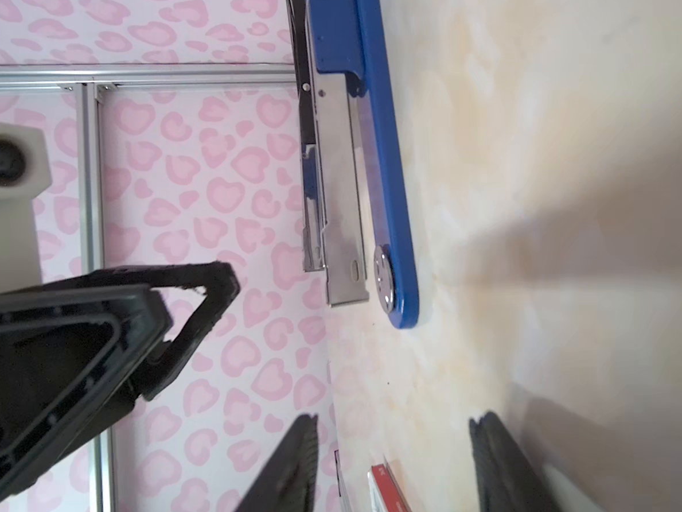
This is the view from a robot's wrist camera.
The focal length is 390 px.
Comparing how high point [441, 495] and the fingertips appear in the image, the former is lower.
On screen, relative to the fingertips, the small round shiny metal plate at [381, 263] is higher.
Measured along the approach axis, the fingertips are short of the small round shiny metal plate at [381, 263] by 8 cm.
